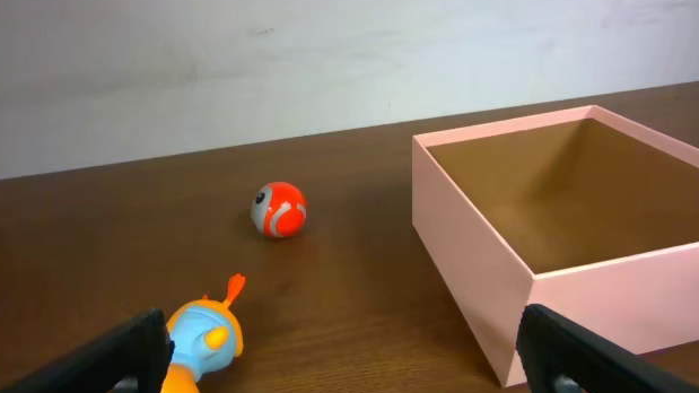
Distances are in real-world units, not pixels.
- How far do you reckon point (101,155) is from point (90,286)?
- around 31.7 centimetres
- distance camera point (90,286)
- around 37.0 centimetres
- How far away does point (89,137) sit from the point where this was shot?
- around 58.3 centimetres
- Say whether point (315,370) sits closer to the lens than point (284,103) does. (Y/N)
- Y
